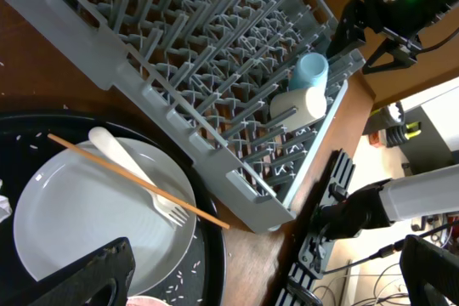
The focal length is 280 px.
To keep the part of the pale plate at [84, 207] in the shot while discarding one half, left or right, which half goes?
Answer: Right
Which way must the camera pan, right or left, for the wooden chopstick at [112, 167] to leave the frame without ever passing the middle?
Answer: Right
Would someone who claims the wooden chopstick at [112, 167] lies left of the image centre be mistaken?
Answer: No
